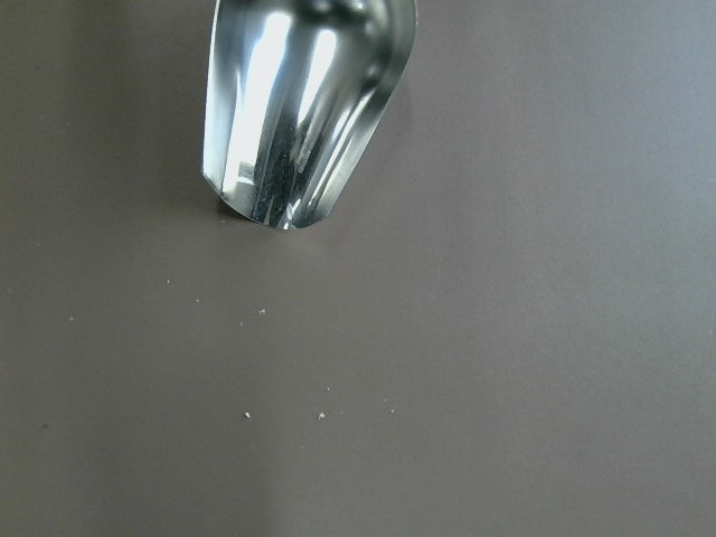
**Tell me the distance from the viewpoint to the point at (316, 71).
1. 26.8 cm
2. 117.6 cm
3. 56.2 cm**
1.

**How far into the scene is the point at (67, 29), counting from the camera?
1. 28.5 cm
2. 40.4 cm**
1.

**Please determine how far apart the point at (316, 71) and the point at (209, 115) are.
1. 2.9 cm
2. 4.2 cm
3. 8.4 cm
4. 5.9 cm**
4.

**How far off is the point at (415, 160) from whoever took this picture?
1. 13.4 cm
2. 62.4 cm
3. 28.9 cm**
3.

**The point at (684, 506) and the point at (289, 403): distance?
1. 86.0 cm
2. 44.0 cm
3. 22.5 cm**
3.

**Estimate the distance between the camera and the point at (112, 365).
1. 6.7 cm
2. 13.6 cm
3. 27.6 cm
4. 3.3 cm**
3.

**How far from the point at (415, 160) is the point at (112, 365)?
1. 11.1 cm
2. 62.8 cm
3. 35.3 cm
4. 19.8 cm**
4.

